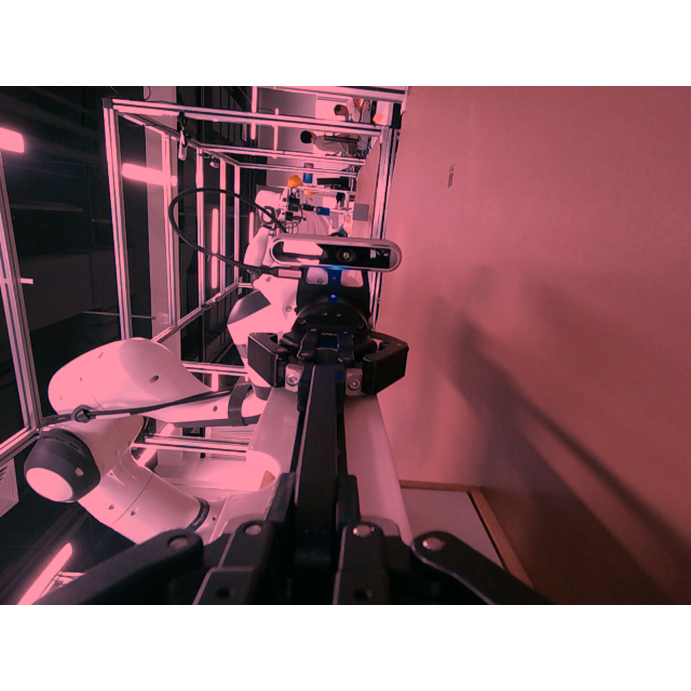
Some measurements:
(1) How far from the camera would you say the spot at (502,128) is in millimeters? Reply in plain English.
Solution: About 412 mm from the camera.
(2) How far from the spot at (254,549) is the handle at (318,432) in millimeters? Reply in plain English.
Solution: Looks like 70 mm.
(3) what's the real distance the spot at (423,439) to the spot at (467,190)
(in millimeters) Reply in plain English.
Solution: That's roughly 353 mm.
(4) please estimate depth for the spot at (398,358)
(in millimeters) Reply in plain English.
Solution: 310 mm, roughly.
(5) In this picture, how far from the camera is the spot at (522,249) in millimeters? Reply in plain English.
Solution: 350 mm from the camera.
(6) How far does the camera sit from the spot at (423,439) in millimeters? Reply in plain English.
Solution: 630 mm from the camera.
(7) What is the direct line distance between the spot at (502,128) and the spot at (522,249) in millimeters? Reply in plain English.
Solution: I'd say 149 mm.
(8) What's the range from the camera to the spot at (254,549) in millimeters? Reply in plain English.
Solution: Estimated at 110 mm.
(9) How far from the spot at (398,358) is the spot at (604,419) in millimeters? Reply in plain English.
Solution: It's about 136 mm.
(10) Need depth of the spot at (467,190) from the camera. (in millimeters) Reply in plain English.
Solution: Somewhere near 511 mm.
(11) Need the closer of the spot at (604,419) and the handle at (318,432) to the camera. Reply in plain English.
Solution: That would be the handle at (318,432).
